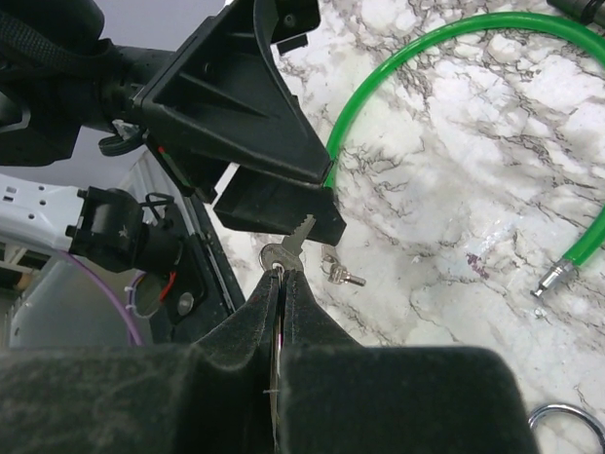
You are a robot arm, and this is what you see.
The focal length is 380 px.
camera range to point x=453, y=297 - 0.30m
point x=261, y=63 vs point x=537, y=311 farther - point x=537, y=311
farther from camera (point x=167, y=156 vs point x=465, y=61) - point x=465, y=61
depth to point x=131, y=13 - 0.58m
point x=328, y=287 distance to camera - 0.38m
